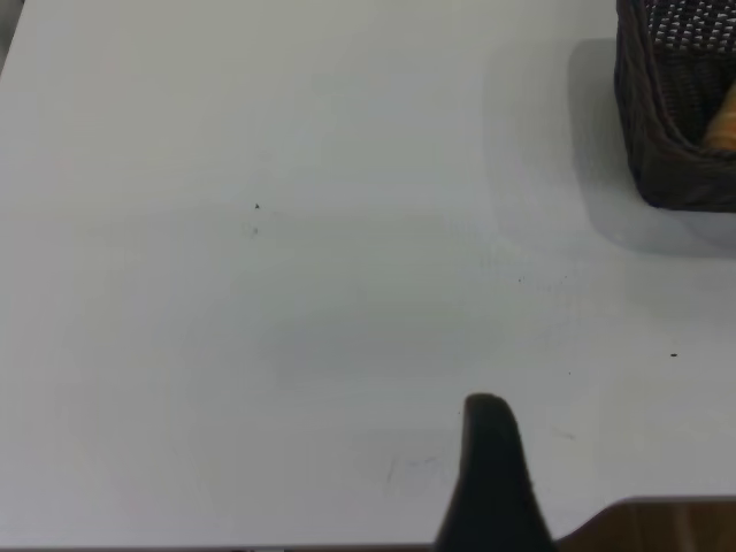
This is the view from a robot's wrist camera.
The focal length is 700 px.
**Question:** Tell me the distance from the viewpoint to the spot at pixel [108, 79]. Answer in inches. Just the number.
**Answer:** 22.0

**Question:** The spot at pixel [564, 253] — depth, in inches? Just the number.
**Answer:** 19.3

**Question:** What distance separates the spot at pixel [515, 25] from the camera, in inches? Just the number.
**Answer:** 23.0

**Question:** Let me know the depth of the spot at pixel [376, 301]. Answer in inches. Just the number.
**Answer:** 18.6

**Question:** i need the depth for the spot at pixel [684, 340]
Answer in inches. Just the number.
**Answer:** 18.2

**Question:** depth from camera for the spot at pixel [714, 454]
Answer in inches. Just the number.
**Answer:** 16.9

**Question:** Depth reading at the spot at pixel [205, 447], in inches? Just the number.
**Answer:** 16.9

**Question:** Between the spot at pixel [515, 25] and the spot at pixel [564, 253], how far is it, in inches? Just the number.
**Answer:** 8.4

